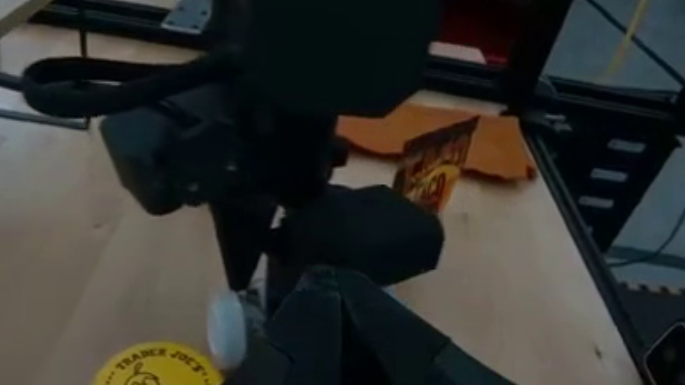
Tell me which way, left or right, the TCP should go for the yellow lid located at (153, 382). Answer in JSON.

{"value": "left"}

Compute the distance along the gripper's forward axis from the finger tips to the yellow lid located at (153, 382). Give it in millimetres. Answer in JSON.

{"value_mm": 72}

